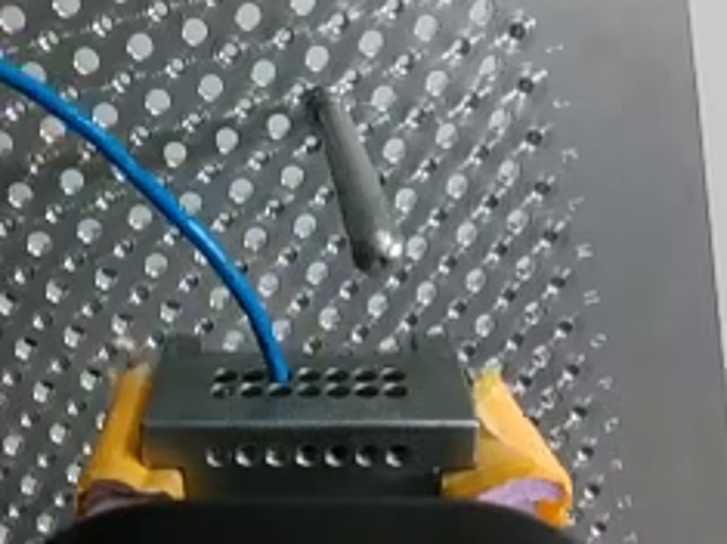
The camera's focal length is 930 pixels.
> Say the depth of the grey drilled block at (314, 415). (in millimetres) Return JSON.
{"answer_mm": 114}
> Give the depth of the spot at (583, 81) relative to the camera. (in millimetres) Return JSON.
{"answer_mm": 350}
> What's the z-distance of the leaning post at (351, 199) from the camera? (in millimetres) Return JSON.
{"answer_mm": 227}
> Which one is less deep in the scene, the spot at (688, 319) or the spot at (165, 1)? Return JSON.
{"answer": "spot at (165, 1)"}
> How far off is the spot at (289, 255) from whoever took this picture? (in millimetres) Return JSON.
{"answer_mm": 364}
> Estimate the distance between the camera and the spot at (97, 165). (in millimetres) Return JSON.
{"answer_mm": 341}
